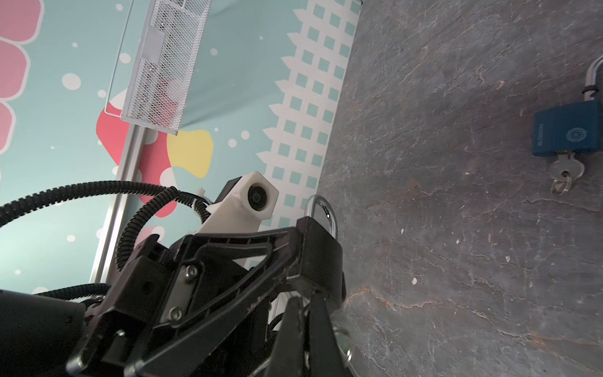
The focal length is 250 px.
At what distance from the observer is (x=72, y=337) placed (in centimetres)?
15.4

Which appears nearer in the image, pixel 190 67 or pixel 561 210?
pixel 561 210

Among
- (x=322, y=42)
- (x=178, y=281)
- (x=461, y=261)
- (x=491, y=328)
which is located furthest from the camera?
(x=322, y=42)

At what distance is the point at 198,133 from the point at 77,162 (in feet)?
0.789

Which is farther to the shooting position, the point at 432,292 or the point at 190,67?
the point at 190,67

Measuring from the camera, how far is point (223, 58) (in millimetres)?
584

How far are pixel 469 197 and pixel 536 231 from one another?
0.063m

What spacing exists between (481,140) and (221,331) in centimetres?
28.7

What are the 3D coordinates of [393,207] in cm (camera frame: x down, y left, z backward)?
(2.5, -13.3, -35.9)

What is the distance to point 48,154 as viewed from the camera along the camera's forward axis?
0.510 m

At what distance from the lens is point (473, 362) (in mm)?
230

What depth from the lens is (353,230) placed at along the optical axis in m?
0.441

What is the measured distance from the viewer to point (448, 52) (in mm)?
316

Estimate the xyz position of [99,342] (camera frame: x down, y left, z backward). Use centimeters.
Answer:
(6.3, 8.9, -11.6)

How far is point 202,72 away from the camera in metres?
0.574

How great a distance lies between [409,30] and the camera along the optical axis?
15.76 inches

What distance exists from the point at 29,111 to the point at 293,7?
0.606m

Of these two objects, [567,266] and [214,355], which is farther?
[567,266]

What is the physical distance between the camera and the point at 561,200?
0.191 metres

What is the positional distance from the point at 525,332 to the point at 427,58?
1.056ft

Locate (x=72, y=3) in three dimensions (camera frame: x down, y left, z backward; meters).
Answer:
(-0.347, 0.459, -0.486)

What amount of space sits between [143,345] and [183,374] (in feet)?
0.069

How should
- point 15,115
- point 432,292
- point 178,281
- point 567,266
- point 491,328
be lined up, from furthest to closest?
point 15,115 > point 432,292 > point 491,328 > point 567,266 > point 178,281
